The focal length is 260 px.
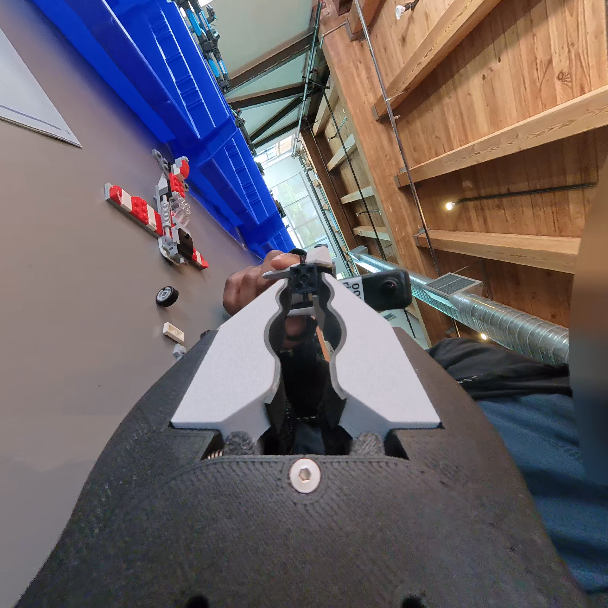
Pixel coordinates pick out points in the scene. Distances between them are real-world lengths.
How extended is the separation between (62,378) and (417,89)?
16.488ft

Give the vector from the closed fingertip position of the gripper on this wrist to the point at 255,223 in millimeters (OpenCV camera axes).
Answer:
(-103, -153, 383)

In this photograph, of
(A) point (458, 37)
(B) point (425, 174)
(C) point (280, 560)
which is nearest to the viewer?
(C) point (280, 560)

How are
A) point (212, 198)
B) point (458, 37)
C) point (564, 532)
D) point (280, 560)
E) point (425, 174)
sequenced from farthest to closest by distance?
point (425, 174)
point (458, 37)
point (212, 198)
point (564, 532)
point (280, 560)

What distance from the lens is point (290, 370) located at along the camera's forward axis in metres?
0.331

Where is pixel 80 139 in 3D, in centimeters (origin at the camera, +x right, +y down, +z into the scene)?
(-16.1, -11.8, 18.4)

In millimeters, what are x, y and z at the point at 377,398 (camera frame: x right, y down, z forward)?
(20, 26, 69)

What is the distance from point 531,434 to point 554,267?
327.8 centimetres

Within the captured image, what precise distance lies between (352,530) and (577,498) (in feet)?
1.024

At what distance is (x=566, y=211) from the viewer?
8.318ft

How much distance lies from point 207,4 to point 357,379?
480.1 centimetres

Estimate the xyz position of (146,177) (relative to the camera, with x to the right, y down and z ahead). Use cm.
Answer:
(-16.2, -13.0, 26.2)

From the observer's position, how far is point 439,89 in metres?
3.298

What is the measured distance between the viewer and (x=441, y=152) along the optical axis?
3.781m

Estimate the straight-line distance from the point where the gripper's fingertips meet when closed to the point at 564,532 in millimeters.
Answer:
299

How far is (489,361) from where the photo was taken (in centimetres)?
35.8

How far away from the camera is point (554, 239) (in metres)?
2.689

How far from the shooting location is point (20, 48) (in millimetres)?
168

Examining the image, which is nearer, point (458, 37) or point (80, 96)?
point (80, 96)

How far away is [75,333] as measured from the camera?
0.115 metres

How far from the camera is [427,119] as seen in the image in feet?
12.281

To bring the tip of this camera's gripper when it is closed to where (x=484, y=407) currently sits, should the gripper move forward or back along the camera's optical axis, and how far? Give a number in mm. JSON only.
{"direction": "forward", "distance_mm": 157}

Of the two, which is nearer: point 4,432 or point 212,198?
point 4,432

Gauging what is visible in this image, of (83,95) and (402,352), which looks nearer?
(402,352)

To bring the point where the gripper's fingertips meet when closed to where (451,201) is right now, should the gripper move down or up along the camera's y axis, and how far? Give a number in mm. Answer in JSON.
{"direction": "up", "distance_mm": 1626}

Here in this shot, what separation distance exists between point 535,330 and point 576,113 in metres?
1.743

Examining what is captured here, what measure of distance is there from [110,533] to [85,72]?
1.196ft
